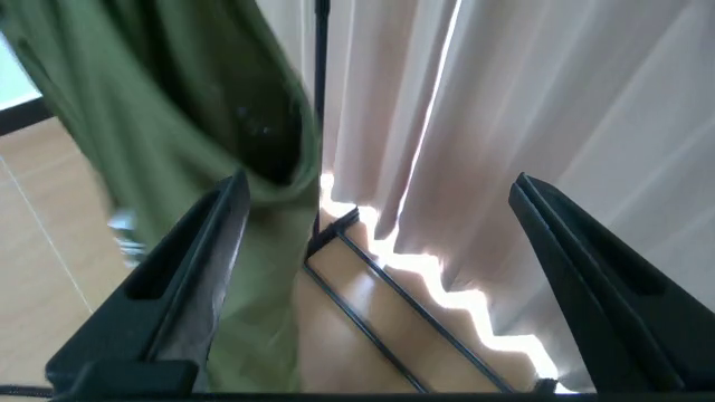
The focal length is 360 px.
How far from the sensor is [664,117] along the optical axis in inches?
18.43

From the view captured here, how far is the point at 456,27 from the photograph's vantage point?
22.31 inches

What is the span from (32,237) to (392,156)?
1178mm

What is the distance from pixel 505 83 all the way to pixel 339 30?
14.74 inches

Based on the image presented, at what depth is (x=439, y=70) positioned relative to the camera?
0.636 metres

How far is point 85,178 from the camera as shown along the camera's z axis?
1.280m

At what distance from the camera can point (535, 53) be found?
20.52 inches

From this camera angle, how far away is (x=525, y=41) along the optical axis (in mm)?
521

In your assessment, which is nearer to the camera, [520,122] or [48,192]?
[520,122]

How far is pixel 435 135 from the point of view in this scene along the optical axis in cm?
74.2

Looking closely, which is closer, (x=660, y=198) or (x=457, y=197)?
(x=660, y=198)

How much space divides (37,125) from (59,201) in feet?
1.483

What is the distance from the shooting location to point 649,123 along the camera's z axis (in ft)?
1.586

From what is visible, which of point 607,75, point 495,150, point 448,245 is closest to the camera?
point 607,75

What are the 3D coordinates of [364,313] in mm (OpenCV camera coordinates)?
(25, 302, 977)

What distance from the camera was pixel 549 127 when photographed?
576 mm

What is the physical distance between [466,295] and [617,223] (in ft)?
1.589

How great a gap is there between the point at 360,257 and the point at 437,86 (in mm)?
576

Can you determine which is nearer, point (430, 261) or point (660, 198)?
point (660, 198)

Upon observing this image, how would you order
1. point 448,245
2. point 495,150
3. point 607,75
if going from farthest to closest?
point 448,245 > point 495,150 > point 607,75

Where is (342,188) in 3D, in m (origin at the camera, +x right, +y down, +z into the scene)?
(-0.041, -0.042, 1.128)

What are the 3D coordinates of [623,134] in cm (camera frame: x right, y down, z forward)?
(38.4, -9.6, 51.1)

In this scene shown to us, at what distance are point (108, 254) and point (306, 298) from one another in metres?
0.648
